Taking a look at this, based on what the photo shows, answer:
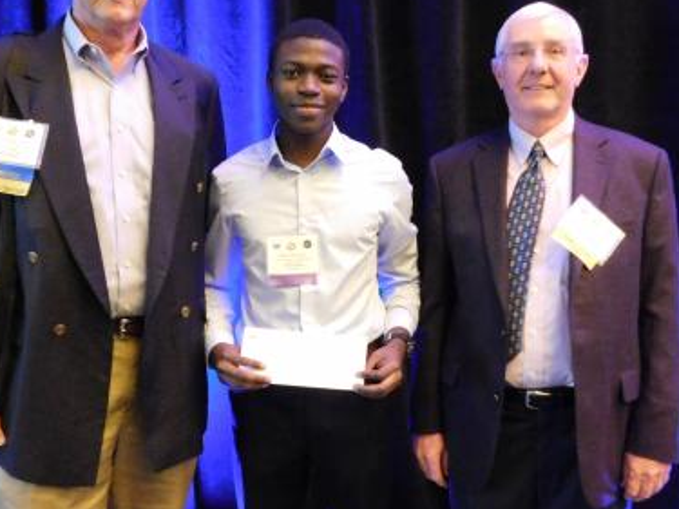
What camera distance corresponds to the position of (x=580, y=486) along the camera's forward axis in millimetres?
1726

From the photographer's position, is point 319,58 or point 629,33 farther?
point 629,33

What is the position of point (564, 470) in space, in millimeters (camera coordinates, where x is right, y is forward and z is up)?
(520, 1760, -499)

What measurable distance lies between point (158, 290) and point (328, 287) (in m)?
0.43

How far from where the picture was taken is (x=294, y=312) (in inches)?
71.8

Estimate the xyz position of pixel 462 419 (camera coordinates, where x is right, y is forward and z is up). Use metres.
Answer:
(0.29, 1.81, -0.39)

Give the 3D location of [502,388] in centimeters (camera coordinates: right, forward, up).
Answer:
(37, 173, -31)

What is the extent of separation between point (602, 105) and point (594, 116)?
0.14 ft

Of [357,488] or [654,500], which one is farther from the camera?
[654,500]

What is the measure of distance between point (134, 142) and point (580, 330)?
107cm

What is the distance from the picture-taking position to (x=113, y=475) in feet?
5.81

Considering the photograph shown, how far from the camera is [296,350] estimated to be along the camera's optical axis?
5.58 feet

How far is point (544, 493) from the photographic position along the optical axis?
5.89ft

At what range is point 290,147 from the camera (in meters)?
1.85

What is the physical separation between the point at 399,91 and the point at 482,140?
75 centimetres

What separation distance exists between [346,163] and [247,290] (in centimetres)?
41

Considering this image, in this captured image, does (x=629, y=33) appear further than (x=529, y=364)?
Yes

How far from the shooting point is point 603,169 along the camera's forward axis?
170cm

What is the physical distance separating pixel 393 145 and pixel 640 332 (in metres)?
1.07

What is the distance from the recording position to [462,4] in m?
2.42

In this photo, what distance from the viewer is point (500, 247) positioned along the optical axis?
67.6 inches
